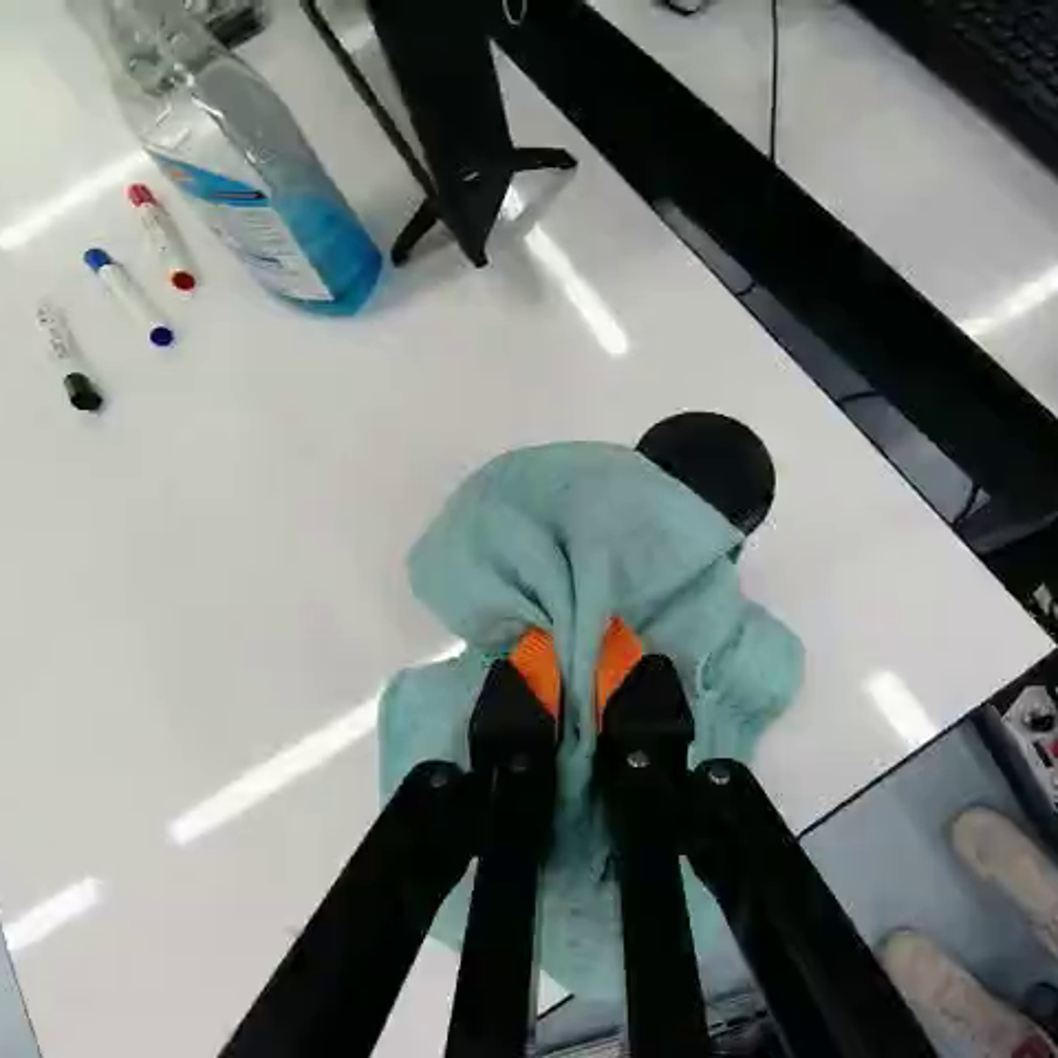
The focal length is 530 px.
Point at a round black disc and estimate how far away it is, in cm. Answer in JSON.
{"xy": [710, 468], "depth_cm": 32.3}
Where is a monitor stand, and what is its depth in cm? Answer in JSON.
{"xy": [459, 133], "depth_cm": 27.1}
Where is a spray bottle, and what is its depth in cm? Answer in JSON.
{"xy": [270, 188], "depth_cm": 28.7}
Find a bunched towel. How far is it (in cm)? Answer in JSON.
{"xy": [585, 530], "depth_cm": 19.5}
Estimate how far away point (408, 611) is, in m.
0.323
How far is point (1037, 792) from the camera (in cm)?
86.0
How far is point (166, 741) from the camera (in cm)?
31.8
